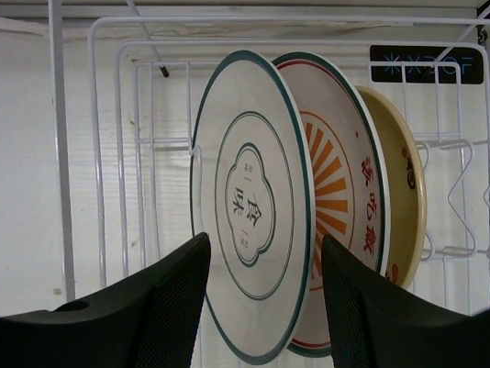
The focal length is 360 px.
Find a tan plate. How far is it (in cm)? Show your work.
Pixel: (400, 150)
Edges: (385, 98), (413, 277)
Apparent span = √((413 - 385)² + (277 - 98)²) = 181 px
Real span ≈ 9.8 cm
Depth = focal length · real span / apparent span = 360 · 9.8 / 181 = 19.5 cm
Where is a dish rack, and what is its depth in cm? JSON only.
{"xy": [143, 108], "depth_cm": 30.6}
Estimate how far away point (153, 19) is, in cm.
22.9
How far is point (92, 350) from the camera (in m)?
0.06
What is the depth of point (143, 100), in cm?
30.6
